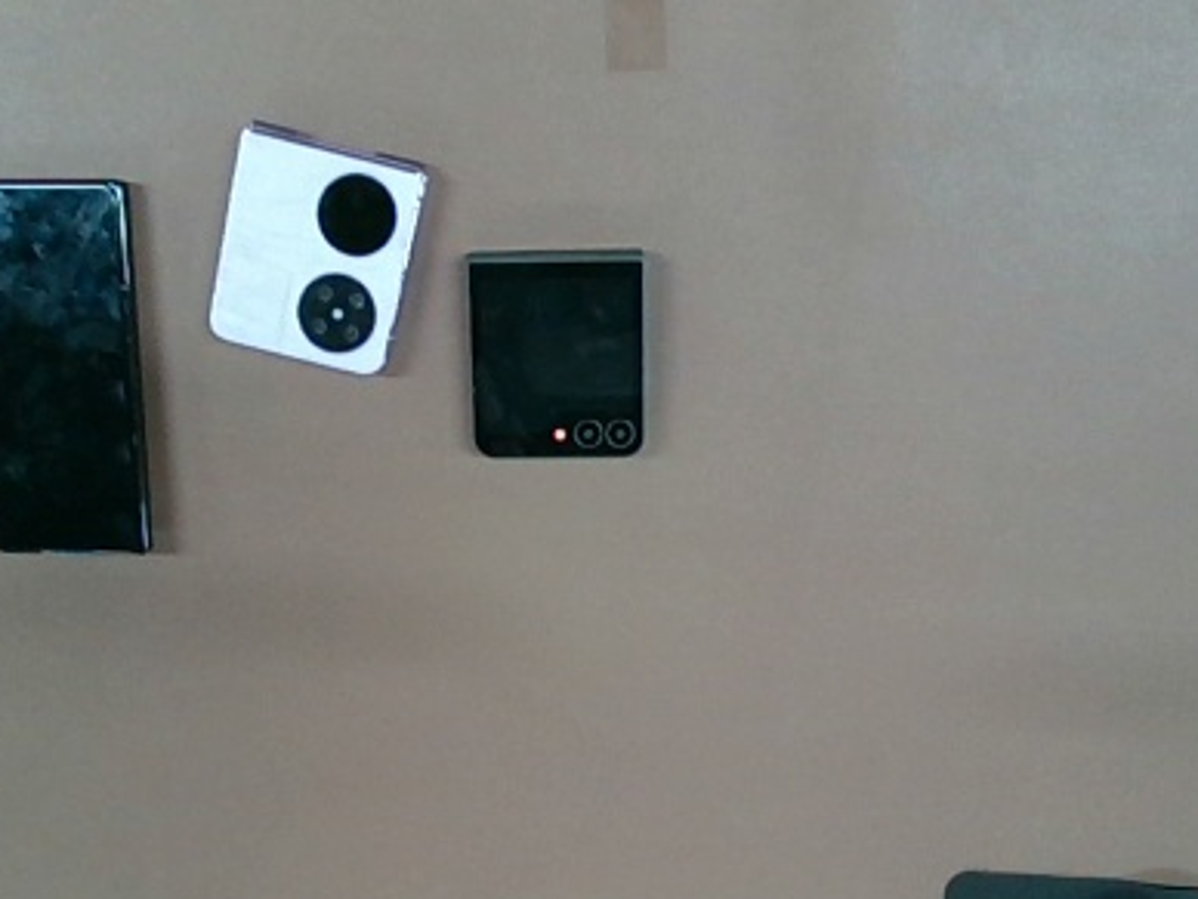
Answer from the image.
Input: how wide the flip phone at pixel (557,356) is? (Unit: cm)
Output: That'd be about 7 centimetres.
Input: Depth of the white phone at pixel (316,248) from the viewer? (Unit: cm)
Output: Maybe 48 centimetres.
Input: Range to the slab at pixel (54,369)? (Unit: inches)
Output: Roughly 20 inches from the viewpoint.
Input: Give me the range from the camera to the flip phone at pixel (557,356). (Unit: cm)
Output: The camera is 49 centimetres from the flip phone at pixel (557,356).
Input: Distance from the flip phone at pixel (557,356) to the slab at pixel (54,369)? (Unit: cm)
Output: About 21 centimetres, straight-line.
